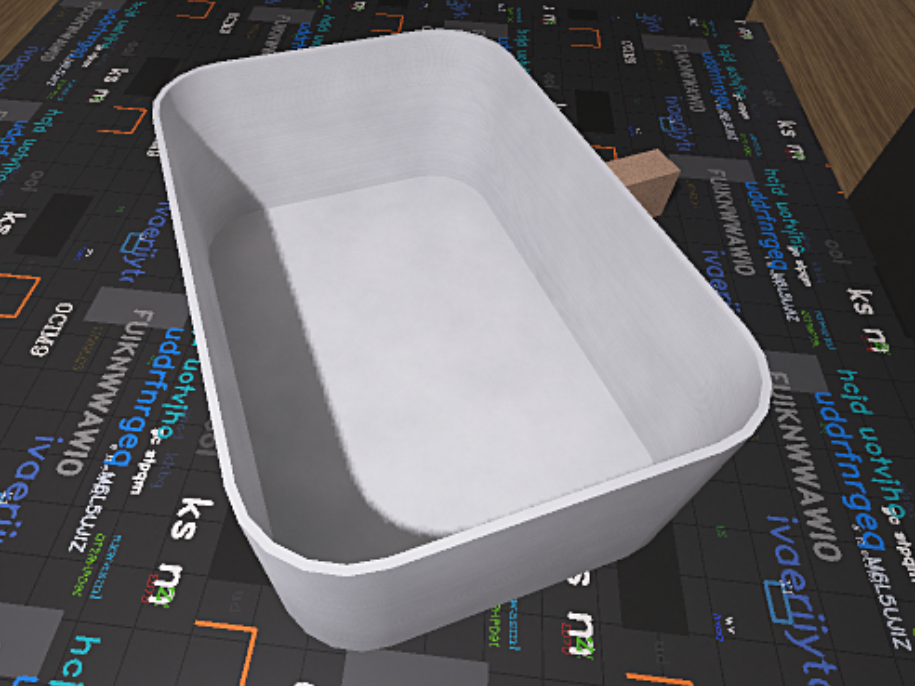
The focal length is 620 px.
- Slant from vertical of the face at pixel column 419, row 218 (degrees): 90°
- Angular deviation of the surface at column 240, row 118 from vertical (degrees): 0°
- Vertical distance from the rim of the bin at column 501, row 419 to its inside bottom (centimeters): 14.3 centimetres
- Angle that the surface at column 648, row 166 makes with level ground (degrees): 0°
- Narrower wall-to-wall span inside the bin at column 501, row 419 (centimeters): 26.6 centimetres
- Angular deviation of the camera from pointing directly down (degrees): 38°
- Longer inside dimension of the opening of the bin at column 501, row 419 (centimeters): 39.7 centimetres
